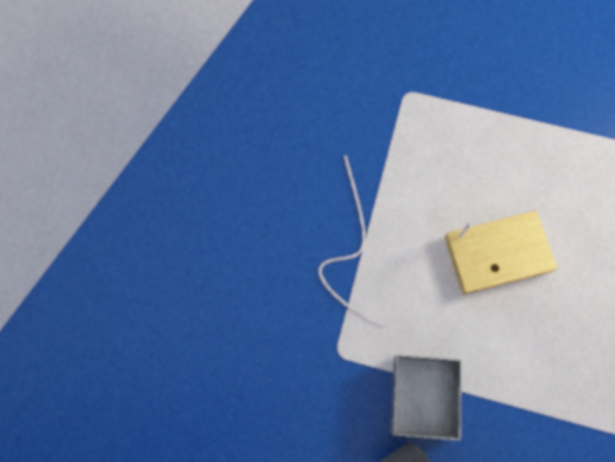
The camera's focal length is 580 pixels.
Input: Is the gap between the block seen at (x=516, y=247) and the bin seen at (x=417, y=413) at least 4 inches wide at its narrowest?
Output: nope
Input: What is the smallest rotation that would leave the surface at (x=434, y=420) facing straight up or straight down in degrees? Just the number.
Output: 0
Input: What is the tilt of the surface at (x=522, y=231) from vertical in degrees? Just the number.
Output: 90
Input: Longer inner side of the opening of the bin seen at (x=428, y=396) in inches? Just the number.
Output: 3
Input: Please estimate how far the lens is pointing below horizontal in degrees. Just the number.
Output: 75
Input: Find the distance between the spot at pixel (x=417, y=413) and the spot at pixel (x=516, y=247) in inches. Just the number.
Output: 9
